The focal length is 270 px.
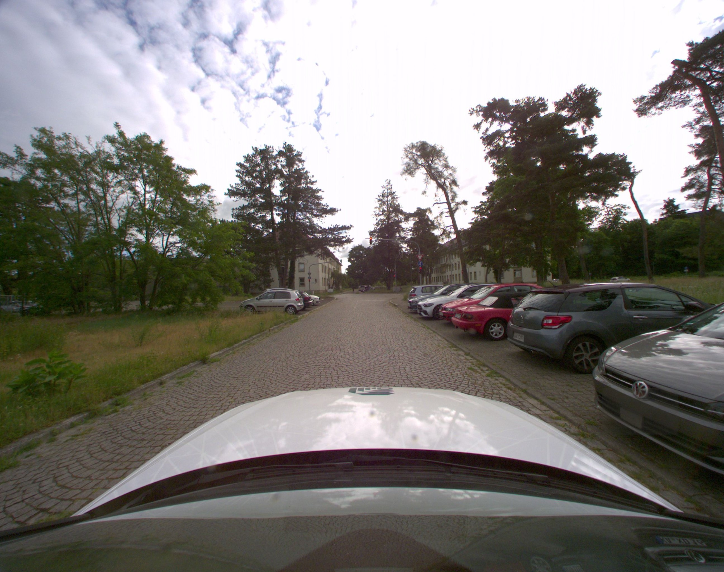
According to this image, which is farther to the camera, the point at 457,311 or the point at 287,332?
the point at 287,332

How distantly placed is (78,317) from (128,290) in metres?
3.10

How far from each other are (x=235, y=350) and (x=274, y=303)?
9.07m

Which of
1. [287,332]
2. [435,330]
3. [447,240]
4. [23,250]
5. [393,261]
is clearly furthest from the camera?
[393,261]

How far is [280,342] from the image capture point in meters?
7.77

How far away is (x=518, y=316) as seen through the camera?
5.40m

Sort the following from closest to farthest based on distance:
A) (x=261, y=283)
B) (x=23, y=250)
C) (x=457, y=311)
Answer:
(x=457, y=311) → (x=23, y=250) → (x=261, y=283)

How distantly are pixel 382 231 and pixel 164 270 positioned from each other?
48.6 m

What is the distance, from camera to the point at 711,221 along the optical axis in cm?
3809

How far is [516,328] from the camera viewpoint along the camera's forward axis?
17.9 ft

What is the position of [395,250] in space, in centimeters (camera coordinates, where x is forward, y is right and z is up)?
(5490, 569, 672)

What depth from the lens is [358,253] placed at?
7449 centimetres

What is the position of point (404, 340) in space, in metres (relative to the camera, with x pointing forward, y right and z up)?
(7.37, 1.03, -1.52)

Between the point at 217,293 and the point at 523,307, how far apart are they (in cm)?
1409

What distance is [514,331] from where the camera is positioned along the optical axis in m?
5.46

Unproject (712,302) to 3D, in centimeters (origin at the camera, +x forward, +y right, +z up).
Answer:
(307, 392, -20)

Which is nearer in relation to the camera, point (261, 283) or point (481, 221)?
point (481, 221)

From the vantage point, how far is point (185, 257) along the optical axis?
14.6m

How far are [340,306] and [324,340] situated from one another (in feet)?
44.3

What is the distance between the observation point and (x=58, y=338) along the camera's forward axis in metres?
6.99

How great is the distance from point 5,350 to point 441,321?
12373 mm

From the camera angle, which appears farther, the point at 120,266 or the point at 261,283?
the point at 261,283

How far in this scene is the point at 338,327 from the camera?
9.99 metres
